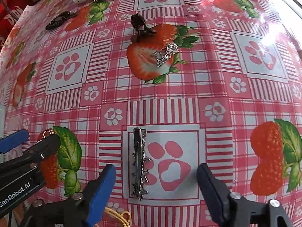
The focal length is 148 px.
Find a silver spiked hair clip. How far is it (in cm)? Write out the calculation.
Pixel: (139, 164)
Endpoints: (140, 200), (142, 128)
Apparent size = sqrt((142 - 140)^2 + (200 - 128)^2) = 72 px
Real size: about 6.6 cm
Depth = focal length * real size / apparent size = 148 * 6.6 / 72 = 13.6 cm
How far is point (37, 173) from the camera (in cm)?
8.3
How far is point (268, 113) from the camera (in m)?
0.121
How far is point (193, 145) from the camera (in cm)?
12.7
